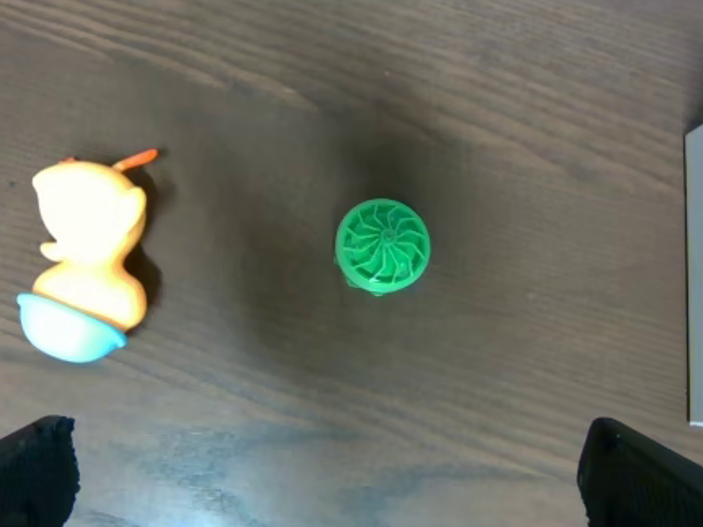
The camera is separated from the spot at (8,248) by 28.4 cm.
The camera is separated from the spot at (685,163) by 35.4 cm.
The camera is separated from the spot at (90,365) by 27.6 cm.
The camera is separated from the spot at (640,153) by 35.2 cm.
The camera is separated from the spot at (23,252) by 28.5 cm.
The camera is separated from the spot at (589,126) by 35.2 cm.
